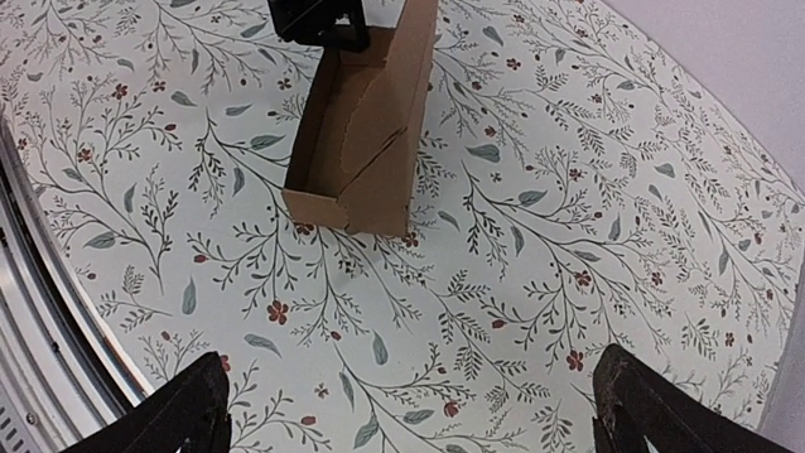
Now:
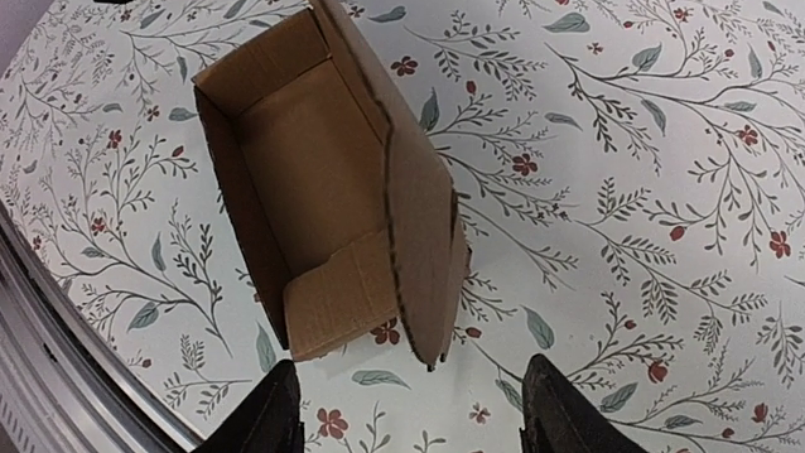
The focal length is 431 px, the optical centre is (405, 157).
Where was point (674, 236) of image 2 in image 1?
[494, 325]
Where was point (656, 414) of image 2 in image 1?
[441, 438]
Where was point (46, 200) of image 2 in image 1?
[41, 112]
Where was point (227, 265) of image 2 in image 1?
[182, 228]
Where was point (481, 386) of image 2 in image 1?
[328, 373]
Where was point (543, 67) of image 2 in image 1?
[452, 177]
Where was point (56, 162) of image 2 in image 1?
[61, 84]
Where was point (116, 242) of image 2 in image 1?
[96, 175]
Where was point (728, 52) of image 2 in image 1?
[597, 214]
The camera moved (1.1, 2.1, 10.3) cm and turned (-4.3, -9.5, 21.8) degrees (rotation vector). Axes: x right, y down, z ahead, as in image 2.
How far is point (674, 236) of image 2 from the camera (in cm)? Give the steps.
Same point in image 1: (494, 325)
Lens distortion: too large to triangulate
Depth ≈ 21.3 cm
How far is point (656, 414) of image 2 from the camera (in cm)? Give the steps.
Same point in image 1: (441, 438)
Lens distortion: too large to triangulate
Depth ≈ 17.6 cm
